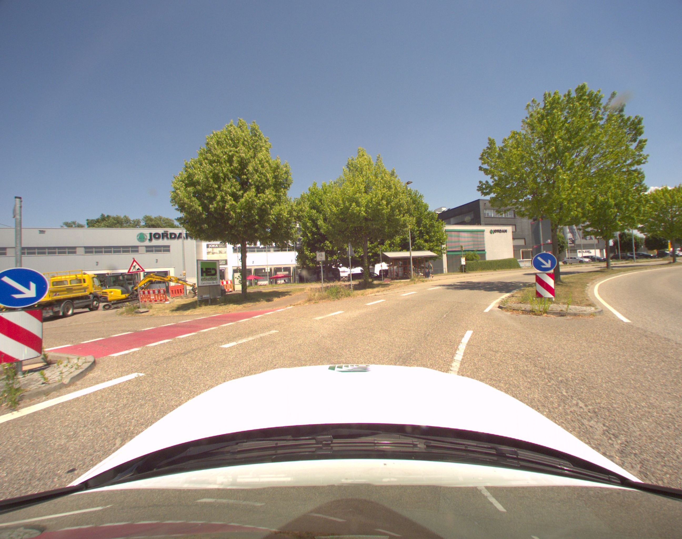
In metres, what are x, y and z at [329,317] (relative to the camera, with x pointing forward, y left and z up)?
(8.09, 0.52, -1.54)

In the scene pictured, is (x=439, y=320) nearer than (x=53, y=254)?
Yes

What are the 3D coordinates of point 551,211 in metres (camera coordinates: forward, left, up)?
(12.50, -10.10, 2.73)

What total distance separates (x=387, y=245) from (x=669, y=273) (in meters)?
21.5

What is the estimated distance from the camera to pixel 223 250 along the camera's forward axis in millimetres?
48516

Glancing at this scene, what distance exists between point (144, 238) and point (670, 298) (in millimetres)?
54007

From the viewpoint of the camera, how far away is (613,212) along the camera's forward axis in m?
20.2

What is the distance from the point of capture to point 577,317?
22.5ft

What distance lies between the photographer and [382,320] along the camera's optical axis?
7.27m

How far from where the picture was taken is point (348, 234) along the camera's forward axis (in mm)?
16298

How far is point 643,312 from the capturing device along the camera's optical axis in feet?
23.0

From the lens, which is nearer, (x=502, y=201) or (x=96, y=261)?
(x=502, y=201)

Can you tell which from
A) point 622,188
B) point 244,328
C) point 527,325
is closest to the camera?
point 527,325

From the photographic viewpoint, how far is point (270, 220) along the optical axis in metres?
12.9

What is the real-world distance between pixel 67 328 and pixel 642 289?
2537 cm

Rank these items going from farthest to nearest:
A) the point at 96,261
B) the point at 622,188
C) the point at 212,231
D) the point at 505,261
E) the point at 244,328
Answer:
1. the point at 96,261
2. the point at 505,261
3. the point at 622,188
4. the point at 212,231
5. the point at 244,328

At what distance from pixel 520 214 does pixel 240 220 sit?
1444cm

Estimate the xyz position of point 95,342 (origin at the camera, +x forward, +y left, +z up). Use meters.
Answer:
(6.97, 6.84, -2.00)

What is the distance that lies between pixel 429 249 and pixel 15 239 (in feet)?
184

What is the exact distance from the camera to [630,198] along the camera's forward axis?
19.9m

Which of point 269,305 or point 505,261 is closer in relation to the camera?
point 269,305

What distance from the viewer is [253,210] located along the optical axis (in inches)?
498

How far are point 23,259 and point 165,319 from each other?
45.0 m
